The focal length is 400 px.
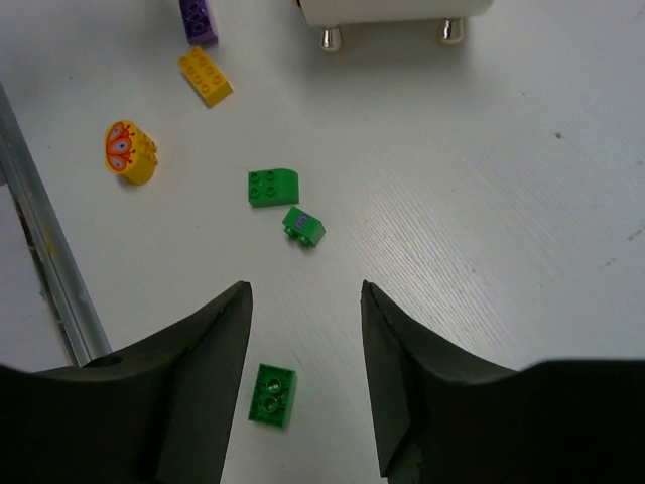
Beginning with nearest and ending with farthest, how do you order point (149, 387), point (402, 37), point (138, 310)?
point (149, 387), point (138, 310), point (402, 37)

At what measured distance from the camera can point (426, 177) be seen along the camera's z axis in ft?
1.260

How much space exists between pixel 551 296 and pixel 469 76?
0.234 meters

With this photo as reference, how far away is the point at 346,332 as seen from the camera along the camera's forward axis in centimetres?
35.9

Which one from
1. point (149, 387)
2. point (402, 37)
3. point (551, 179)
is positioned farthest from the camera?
point (402, 37)

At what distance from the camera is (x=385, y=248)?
37.3cm

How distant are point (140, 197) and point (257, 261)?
156 mm

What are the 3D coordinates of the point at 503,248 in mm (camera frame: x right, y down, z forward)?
(164, 0, 357)

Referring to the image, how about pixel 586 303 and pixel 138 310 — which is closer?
pixel 586 303

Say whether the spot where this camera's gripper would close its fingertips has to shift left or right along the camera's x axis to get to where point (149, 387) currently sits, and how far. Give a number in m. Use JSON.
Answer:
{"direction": "left", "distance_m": 0.022}

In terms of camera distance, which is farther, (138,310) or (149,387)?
(138,310)

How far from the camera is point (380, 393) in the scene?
0.353ft

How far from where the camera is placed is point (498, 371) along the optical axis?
8.0 cm

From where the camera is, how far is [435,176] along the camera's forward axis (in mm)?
383

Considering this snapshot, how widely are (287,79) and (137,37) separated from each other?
0.693ft

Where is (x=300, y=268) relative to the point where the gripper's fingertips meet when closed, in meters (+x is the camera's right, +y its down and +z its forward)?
(-0.015, 0.003, 0.231)

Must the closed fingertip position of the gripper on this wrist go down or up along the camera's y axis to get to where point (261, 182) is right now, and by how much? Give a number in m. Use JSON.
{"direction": "up", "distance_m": 0.081}

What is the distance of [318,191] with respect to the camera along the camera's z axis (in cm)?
39.7

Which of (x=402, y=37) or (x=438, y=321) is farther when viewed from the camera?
(x=402, y=37)

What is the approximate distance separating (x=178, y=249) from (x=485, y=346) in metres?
0.307

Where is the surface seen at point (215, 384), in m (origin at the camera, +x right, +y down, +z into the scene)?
(-0.027, 0.035, 0.100)

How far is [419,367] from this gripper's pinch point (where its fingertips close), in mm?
80

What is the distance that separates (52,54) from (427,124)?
48.0 cm

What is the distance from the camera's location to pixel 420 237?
0.371 meters

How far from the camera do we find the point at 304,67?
17.22 inches

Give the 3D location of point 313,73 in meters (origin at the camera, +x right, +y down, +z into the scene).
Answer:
(-0.010, -0.193, 0.434)

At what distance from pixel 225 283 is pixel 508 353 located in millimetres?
265
